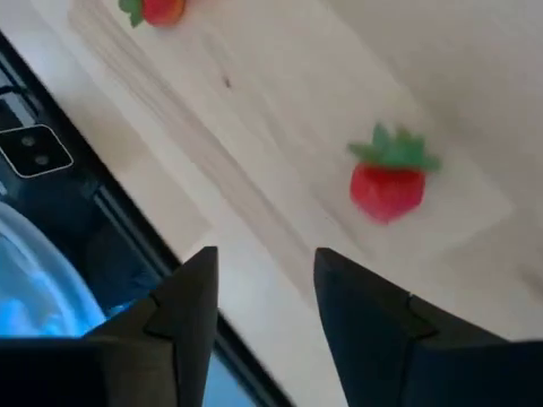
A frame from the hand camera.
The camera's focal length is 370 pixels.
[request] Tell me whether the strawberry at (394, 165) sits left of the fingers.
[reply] no
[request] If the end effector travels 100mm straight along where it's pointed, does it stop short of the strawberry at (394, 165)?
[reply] no
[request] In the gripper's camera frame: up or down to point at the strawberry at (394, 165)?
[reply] up
